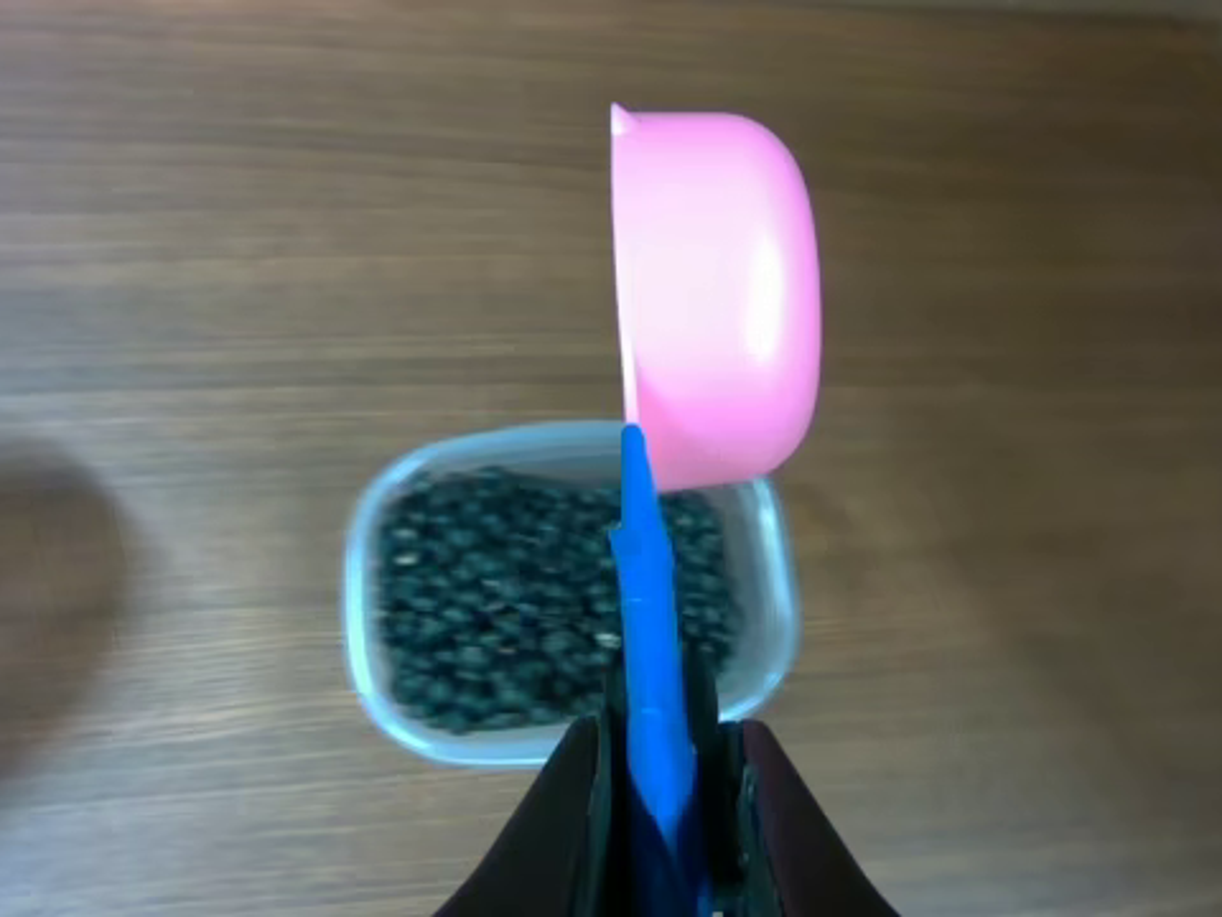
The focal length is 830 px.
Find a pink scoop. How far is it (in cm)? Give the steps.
Pixel: (714, 212)
Opposite edges: (620, 299), (818, 288)
Span in the image = √((818 - 620)² + (299 - 288)²) = 198 px
Real span ≈ 3.3 cm
Depth = focal length × real span / span in the image = 830 × 3.3 / 198 = 13.8 cm
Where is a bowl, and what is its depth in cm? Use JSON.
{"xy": [566, 449], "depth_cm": 31.8}
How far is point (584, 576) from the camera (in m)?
0.331
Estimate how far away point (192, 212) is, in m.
0.396
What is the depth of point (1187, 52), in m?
0.545
